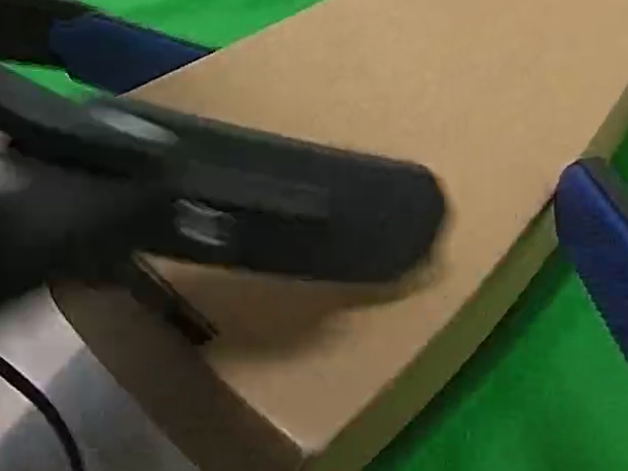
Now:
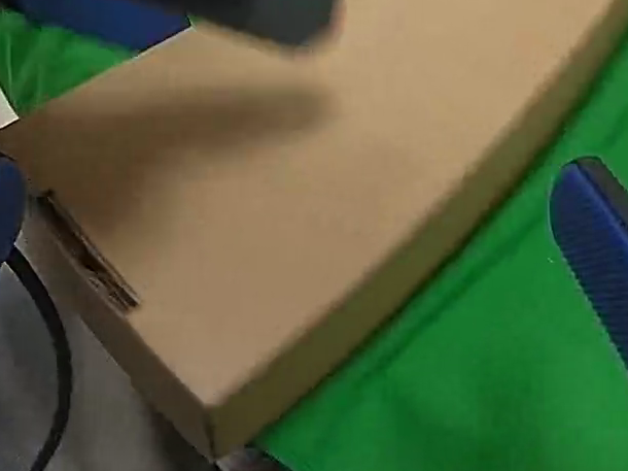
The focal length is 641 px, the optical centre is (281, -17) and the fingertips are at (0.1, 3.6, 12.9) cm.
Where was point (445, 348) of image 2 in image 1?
[515, 417]
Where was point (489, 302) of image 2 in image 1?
[556, 376]
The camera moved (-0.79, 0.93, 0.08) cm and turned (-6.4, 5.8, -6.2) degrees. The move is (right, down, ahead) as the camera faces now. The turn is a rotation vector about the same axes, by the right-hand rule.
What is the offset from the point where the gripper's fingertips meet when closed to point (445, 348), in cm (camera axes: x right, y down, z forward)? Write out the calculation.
Match in image 1: (515, 417)
Lens distortion: too large to triangulate
Depth ≈ 15.0 cm
Right of the camera ≈ 4.5 cm
Down from the camera ≈ 9.9 cm
Offset = (right, down, depth) - fingertips = (4.5, 9.9, 15.0) - (0.1, 3.6, 12.9) = (4.4, 6.3, 2.1) cm
Between the fingers? no
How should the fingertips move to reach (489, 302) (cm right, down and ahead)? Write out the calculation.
Match in image 1: (556, 376)
Lens distortion: too large to triangulate
Depth ≈ 16.1 cm
Right of the camera ≈ 6.0 cm
Down from the camera ≈ 9.2 cm
Offset = (right, down, depth) - fingertips = (6.0, 9.2, 16.1) - (0.1, 3.6, 12.9) = (5.9, 5.6, 3.2) cm
Between the fingers? no
